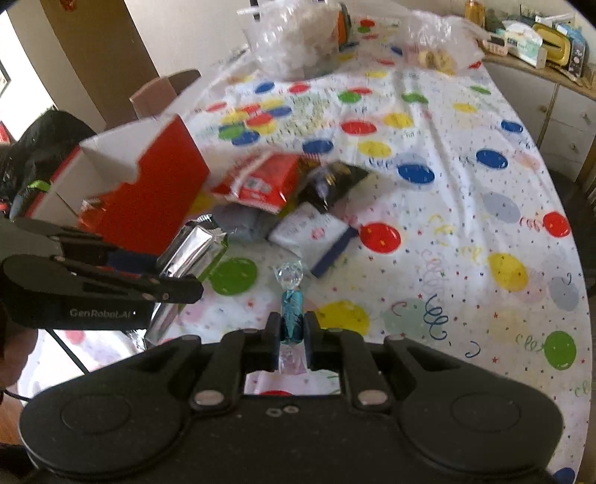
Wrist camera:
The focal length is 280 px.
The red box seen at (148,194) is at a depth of 0.267 m.
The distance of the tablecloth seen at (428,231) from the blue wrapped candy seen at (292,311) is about 0.189 m.
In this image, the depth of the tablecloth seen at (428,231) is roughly 0.249 m.
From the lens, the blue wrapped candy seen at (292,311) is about 0.125 m away.
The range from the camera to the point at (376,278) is 0.236 m.
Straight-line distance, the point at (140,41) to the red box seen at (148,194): 2.643 m.
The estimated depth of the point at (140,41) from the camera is 1.671 m.
